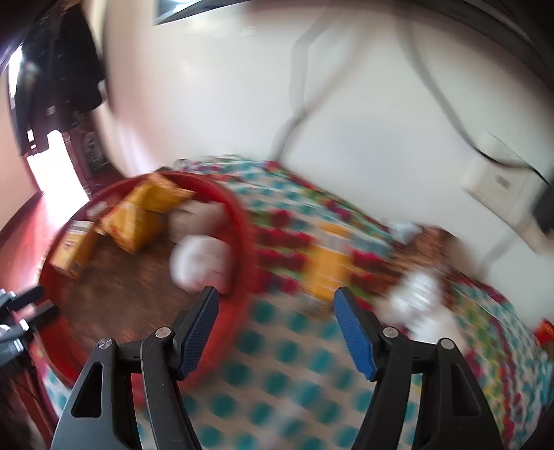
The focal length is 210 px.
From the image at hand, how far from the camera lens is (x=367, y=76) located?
0.189m

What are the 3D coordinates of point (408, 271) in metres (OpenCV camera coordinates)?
(0.148, 0.041, 0.204)

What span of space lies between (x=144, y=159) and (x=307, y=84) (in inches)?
33.60

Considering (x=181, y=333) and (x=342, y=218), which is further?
(x=342, y=218)

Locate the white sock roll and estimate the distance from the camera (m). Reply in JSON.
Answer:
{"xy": [201, 261], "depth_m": 0.185}

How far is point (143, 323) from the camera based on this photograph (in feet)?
0.585

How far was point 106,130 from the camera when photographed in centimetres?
104.5

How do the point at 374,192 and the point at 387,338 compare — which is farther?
the point at 374,192

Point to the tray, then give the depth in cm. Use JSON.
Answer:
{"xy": [242, 222], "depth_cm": 24.0}

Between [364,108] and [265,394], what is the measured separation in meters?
0.332

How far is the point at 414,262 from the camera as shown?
205 millimetres

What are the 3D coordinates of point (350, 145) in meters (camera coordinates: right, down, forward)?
(0.103, -0.125, 0.265)

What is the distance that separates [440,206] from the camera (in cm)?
22.3

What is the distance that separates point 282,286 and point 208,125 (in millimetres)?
391

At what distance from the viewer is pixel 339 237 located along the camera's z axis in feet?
0.682

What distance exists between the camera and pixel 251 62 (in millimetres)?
261

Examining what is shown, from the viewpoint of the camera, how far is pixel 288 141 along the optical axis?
1.067ft

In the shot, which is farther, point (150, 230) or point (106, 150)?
point (106, 150)
